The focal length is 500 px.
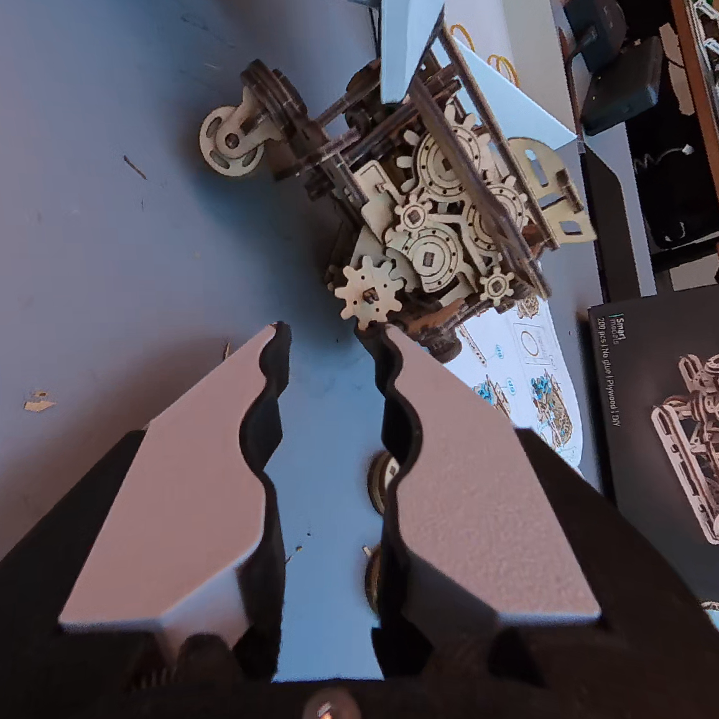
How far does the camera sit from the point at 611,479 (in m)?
0.36

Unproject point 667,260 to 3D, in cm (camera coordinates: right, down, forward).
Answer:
(109.4, -34.6, 184.5)

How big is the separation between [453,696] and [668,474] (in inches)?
13.12

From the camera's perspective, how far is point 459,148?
137mm

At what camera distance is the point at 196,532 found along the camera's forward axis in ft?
0.24

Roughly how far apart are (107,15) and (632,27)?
8.018 feet

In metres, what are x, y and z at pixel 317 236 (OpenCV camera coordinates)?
(-0.017, -0.048, 0.197)

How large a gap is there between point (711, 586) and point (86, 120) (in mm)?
386

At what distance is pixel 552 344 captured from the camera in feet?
1.08

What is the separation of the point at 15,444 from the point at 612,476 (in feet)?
1.21

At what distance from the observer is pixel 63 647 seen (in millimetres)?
58

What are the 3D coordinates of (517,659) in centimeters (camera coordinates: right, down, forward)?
(1.9, 3.7, 6.1)

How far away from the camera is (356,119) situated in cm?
14.5

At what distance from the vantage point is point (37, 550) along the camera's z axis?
70 mm

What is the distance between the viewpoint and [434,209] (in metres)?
0.15

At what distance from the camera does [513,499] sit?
0.08 metres
